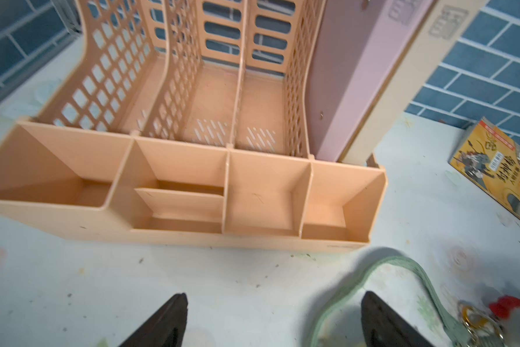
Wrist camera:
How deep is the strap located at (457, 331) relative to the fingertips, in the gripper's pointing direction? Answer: ~3.0 inches
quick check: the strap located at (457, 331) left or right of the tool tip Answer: right
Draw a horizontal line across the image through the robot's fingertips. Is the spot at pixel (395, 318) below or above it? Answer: below
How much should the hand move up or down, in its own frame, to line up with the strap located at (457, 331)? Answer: 6.7 inches down
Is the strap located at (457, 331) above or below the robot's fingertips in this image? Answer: below
